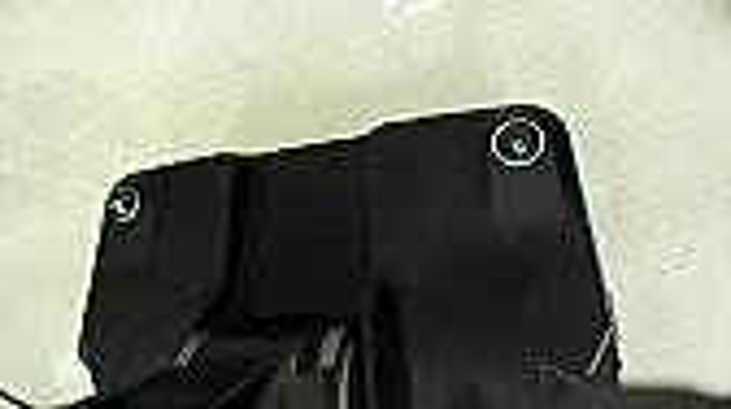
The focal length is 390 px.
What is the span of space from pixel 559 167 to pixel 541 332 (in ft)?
0.555

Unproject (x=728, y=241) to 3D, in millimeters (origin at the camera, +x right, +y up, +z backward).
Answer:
(549, -57, -592)

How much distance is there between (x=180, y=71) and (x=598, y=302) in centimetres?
98.7

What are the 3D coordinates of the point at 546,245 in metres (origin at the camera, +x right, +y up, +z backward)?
(0.183, -0.042, -0.397)

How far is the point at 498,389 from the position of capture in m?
0.374

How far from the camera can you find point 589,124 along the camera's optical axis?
0.681 meters

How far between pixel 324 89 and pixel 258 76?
0.169 metres

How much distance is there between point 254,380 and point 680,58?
835 millimetres

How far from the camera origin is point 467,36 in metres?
0.774

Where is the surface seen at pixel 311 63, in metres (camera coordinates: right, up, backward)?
(-0.117, 0.310, -0.863)

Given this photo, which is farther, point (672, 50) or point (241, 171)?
point (672, 50)

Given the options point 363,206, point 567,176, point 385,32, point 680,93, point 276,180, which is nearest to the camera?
point 567,176

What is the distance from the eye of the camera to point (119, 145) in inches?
38.45

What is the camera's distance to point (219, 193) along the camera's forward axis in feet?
1.745

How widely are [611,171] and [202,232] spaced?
64.6cm

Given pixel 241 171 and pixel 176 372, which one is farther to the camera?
pixel 241 171

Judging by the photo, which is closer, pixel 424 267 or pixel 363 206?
pixel 424 267

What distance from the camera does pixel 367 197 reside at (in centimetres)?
45.8

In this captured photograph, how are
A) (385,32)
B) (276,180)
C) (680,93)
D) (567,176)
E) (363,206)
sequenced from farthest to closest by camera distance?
(385,32) → (680,93) → (276,180) → (363,206) → (567,176)

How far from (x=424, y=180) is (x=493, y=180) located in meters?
0.075

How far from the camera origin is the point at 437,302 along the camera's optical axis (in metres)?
0.405

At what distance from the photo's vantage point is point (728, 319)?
0.573m

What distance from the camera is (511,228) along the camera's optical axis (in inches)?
16.09
